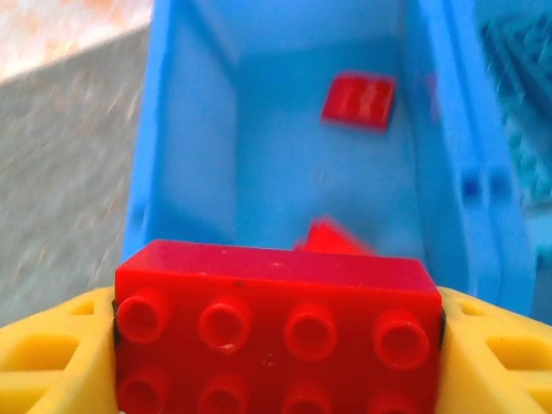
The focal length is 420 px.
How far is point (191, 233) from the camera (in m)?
0.224
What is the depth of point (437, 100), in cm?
17.6
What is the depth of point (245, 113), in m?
0.320
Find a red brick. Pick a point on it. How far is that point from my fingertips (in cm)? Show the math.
Where the fingertips would meet: at (283, 312), depth ≈ 9.3 cm
Red brick: at (275, 288), depth ≈ 7.1 cm
Ahead = object depth - fingertip depth = 7.1 - 9.3 = -2.2 cm
Right of the fingertips ≈ -0.1 cm
Down from the fingertips ≈ -1.2 cm
Straight-line distance = sqrt(ahead^2 + right^2 + down^2) = sqrt((-2.2)^2 + (-0.1)^2 + (-1.2)^2) = 2.5 cm
